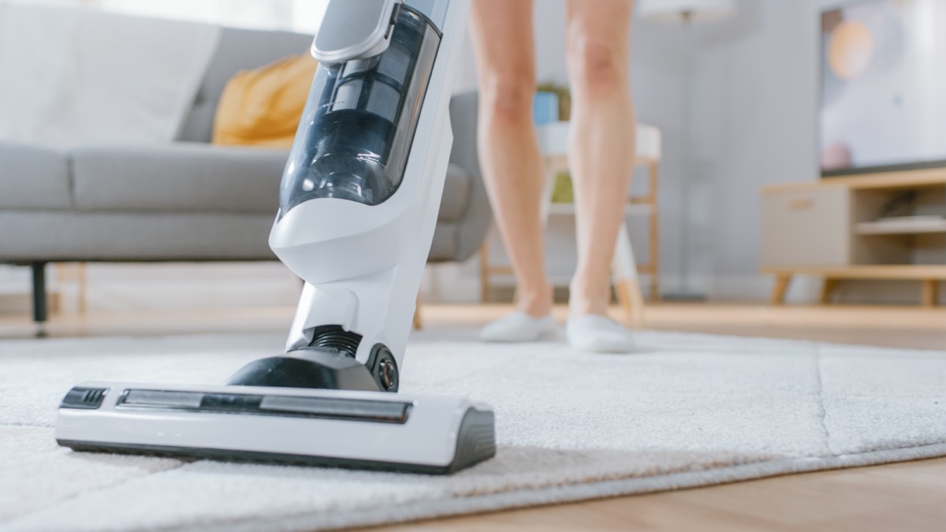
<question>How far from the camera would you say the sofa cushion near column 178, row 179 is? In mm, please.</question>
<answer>approximately 3063 mm</answer>
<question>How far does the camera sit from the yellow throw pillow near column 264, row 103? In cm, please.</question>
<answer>approximately 371.0 cm</answer>
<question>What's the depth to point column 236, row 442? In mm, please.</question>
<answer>approximately 1668 mm</answer>
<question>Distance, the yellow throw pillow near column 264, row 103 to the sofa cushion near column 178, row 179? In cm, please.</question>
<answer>approximately 69.5 cm</answer>
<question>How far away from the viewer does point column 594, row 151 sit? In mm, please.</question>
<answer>approximately 2641 mm</answer>
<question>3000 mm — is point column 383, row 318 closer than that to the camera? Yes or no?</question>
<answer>yes</answer>
